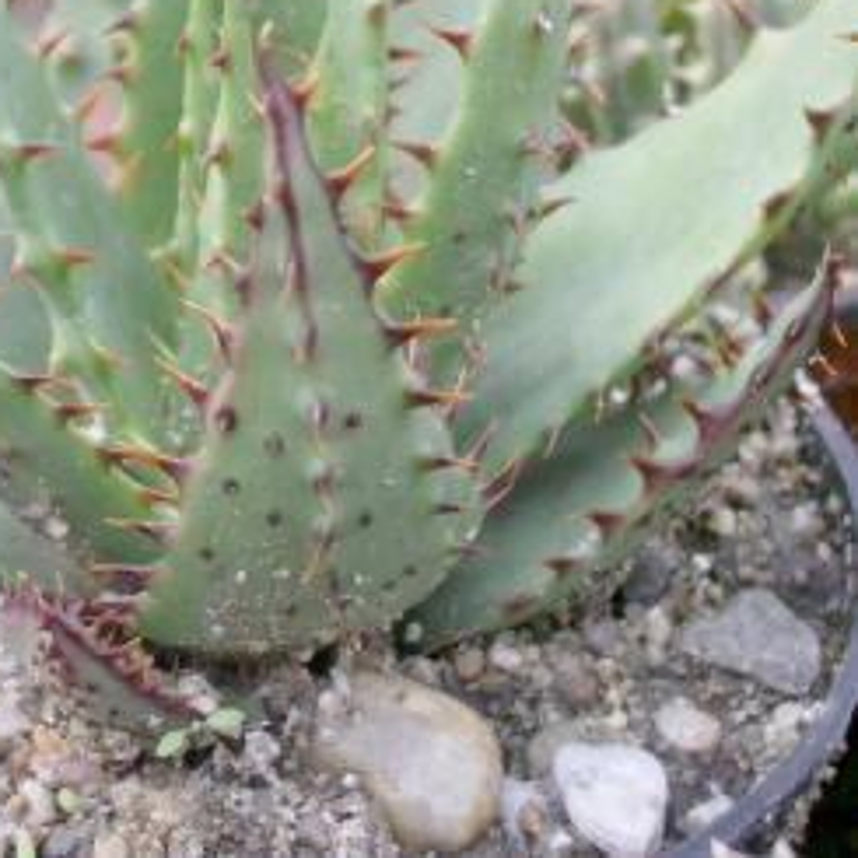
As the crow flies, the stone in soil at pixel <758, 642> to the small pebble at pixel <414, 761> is 0.040 meters.
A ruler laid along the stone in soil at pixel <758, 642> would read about 0.013 meters.
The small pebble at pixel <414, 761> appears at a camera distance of 0.374 meters.
